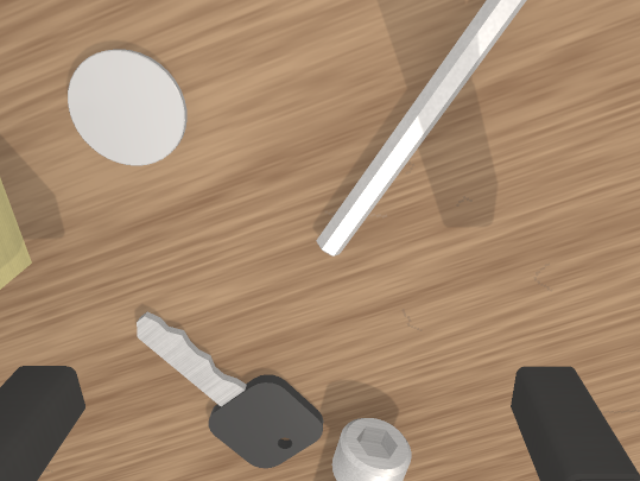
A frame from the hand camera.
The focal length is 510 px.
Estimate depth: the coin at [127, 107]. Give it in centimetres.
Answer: Maybe 10.1 cm.
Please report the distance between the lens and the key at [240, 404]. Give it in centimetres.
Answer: The key at [240, 404] sits about 13.0 cm away.
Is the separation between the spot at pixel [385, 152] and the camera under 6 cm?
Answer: No
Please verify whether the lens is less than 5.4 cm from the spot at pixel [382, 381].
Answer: No
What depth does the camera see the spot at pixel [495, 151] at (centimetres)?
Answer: Roughly 10.4 cm from the viewpoint.
